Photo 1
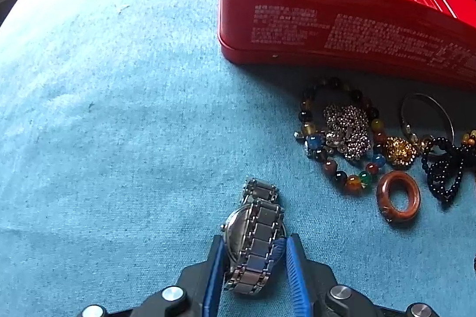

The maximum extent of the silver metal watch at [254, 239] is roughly 5.7 cm.
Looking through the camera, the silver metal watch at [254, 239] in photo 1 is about 11.4 cm away.
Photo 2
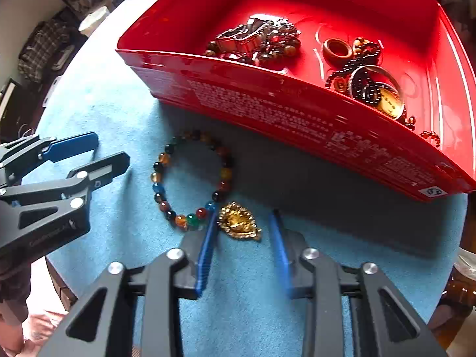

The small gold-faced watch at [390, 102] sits 12.2 cm from the camera.
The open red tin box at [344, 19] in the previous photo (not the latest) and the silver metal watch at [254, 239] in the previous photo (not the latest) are 12.1 cm apart.
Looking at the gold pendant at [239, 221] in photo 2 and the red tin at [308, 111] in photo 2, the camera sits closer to the red tin.
